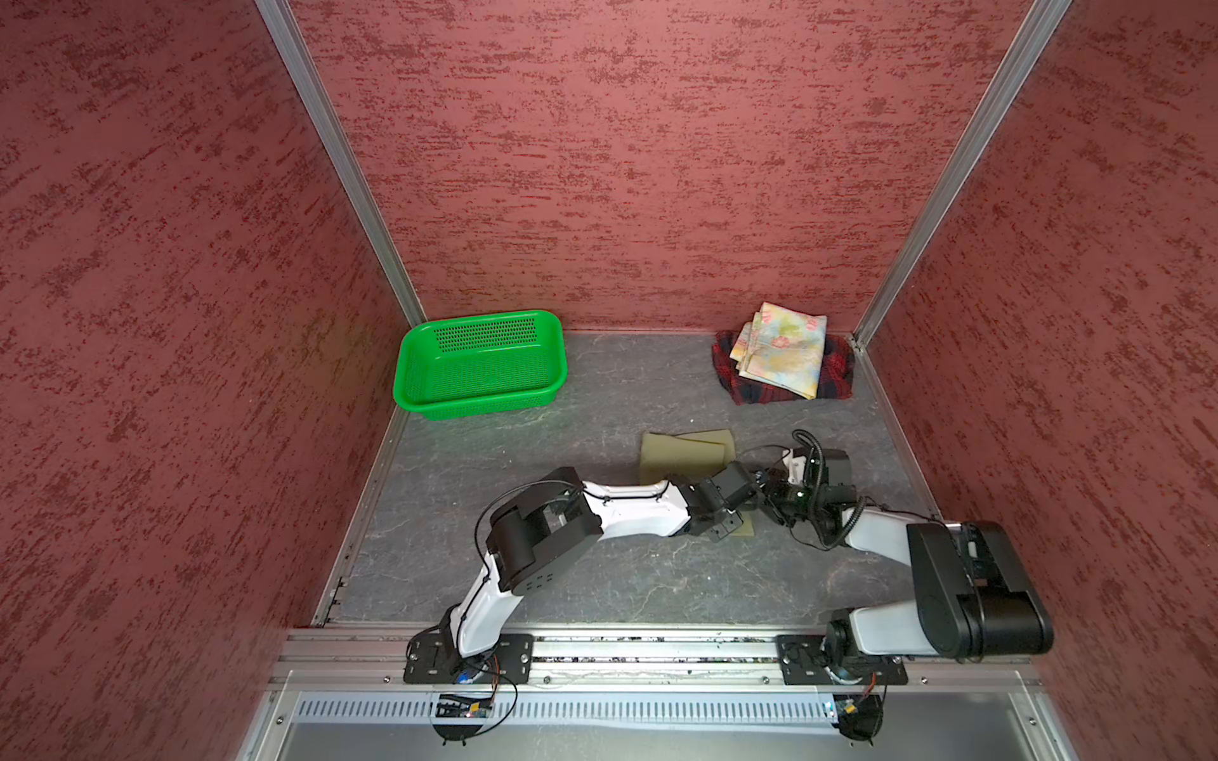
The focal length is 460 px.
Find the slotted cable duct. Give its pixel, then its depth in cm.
(818, 708), 71.8 cm
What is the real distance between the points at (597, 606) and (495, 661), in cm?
18.3
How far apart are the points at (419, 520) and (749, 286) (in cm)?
91.5
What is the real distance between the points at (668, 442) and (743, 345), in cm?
32.2
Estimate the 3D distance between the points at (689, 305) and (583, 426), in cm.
42.8
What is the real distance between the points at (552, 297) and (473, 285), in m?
0.197
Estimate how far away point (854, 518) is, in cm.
60.8
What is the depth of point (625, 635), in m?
0.785
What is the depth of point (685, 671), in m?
0.748
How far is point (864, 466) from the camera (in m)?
1.001
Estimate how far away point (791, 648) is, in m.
0.761
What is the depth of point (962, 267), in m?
0.922
